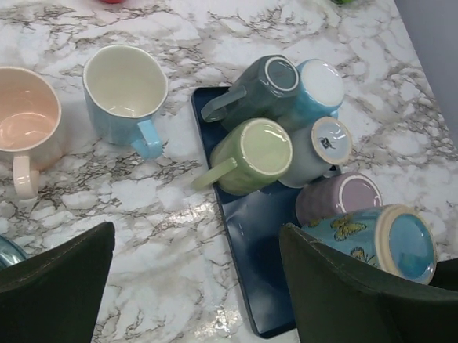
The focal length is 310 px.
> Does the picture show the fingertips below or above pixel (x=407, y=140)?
In the picture, the fingertips are below pixel (x=407, y=140).
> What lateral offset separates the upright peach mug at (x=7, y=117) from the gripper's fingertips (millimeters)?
Maybe 230 mm to the left.
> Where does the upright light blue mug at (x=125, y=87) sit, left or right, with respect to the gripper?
Left.
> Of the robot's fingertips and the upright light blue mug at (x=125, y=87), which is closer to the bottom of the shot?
The robot's fingertips are closer to the bottom edge than the upright light blue mug at (x=125, y=87).
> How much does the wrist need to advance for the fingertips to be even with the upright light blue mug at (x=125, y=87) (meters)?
Estimated 0.247 m.
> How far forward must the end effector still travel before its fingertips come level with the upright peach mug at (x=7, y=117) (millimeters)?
214 mm forward.
